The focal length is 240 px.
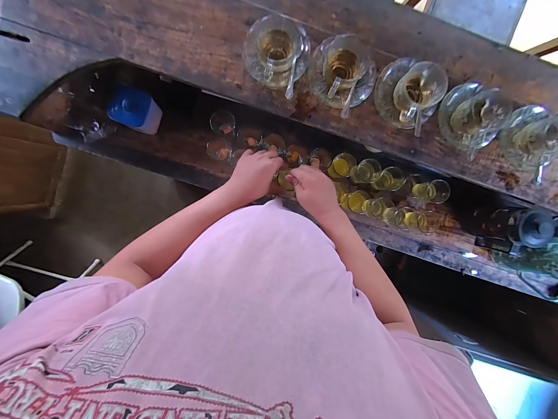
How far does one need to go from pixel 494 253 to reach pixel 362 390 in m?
0.719

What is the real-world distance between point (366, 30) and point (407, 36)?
117 mm

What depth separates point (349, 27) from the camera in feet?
2.157

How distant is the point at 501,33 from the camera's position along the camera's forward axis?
0.760 metres

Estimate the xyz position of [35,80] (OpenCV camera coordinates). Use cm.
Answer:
(-50.4, -26.7, 49.4)

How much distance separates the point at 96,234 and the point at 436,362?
161.6cm

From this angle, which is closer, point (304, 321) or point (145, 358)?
point (145, 358)

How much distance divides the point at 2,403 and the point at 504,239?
33.25 inches

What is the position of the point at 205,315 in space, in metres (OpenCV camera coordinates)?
(-0.070, 0.100, 0.226)

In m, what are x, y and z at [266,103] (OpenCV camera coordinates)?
(-0.028, -0.231, 0.519)

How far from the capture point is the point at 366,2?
640mm

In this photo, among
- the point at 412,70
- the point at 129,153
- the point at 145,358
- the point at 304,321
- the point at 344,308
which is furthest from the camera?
the point at 129,153

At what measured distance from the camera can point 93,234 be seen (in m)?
1.347

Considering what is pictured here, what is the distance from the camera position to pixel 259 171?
20.00 inches

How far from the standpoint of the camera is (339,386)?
0.202m

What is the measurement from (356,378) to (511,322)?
1.437 metres

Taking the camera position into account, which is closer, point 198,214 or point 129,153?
point 198,214

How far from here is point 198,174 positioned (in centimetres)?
65.2

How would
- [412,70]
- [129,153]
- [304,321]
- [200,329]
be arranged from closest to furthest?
[200,329]
[304,321]
[412,70]
[129,153]

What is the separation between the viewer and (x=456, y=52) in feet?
2.142

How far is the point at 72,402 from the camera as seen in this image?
16.1cm

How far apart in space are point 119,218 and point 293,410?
1.532 meters

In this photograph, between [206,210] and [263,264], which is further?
[206,210]
